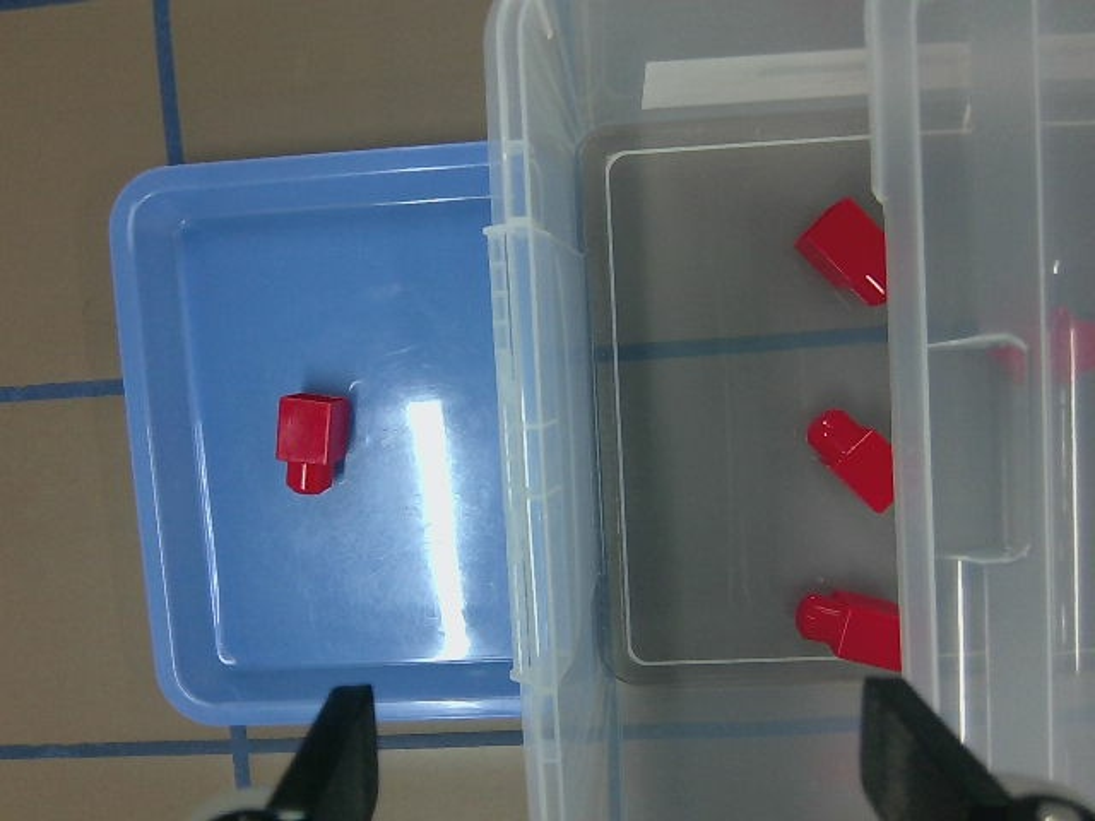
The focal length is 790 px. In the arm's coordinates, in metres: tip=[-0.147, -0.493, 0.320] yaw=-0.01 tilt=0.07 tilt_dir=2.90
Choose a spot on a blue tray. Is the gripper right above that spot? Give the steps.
Blue tray: pixel (329, 272)
Spot straight below the gripper: (608, 460)
Error right in the image ≈ -0.168 m
Error up in the image ≈ 0.115 m
Image right, in the arm's axes = (cos(yaw), sin(yaw)) = (cos(-0.01), sin(-0.01)) = (1.000, -0.010)
Image up, in the arm's axes = (-sin(yaw), cos(yaw)) = (0.010, 1.000)
Move = error right * image right + error up * image up = -0.168 * (1.000, -0.010) + 0.115 * (0.010, 1.000) = (-0.167, 0.117) m
Target = tip + move = (-0.147, -0.493) + (-0.167, 0.117) = (-0.314, -0.376) m
Distance to move = sqrt((-0.167)^2 + 0.117^2) = 0.204 m
Lined up (within 0.02 m)? 0.204 >= 0.02, so no
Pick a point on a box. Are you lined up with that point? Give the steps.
Box: pixel (671, 137)
Spot straight below the gripper: (608, 460)
Error right in the image ≈ 0.037 m
Error up in the image ≈ 0.188 m
Image right, in the arm's axes = (cos(yaw), sin(yaw)) = (cos(-0.01), sin(-0.01)) = (1.000, -0.010)
Image up, in the arm's axes = (-sin(yaw), cos(yaw)) = (0.010, 1.000)
Move = error right * image right + error up * image up = 0.037 * (1.000, -0.010) + 0.188 * (0.010, 1.000) = (0.039, 0.188) m
Target = tip + move = (-0.147, -0.493) + (0.039, 0.188) = (-0.108, -0.305) m
Distance to move = sqrt(0.039^2 + 0.188^2) = 0.192 m
Lined up (within 0.02 m)? 0.192 >= 0.02, so no
